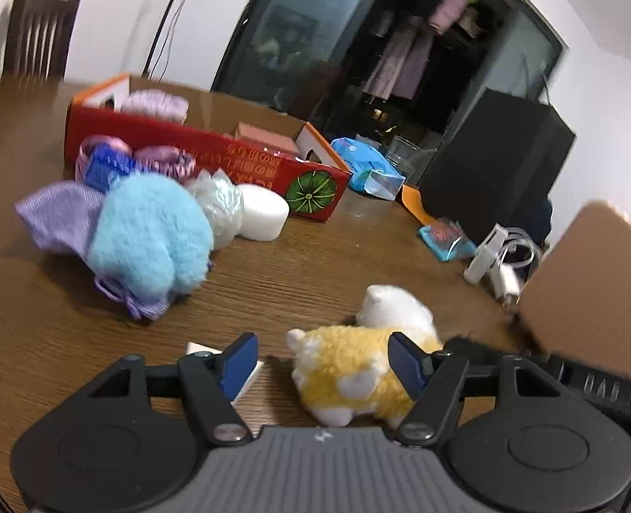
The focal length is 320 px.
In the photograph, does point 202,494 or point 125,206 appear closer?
point 202,494

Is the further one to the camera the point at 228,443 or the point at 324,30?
the point at 324,30

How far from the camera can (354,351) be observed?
6.48 inches

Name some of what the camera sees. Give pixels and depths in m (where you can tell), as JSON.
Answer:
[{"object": "desk", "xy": [309, 265], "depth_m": 0.303}, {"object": "pink block", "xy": [262, 139]}]

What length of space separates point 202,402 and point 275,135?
0.497 metres

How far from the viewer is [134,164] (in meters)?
0.214

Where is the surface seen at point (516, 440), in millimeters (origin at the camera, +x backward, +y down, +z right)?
(-49, 38, 41)

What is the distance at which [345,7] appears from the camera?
5.062ft

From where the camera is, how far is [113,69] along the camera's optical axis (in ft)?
4.174

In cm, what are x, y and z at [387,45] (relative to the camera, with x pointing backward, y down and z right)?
(-259.1, -206.1, 68.9)

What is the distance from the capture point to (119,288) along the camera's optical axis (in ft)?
0.540

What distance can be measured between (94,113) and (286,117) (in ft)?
1.104

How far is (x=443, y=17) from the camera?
1.868m

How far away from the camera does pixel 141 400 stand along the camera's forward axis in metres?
0.065

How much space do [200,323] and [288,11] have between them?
2002 millimetres

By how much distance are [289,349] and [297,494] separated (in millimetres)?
169

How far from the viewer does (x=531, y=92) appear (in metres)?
1.966

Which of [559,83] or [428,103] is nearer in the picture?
[559,83]
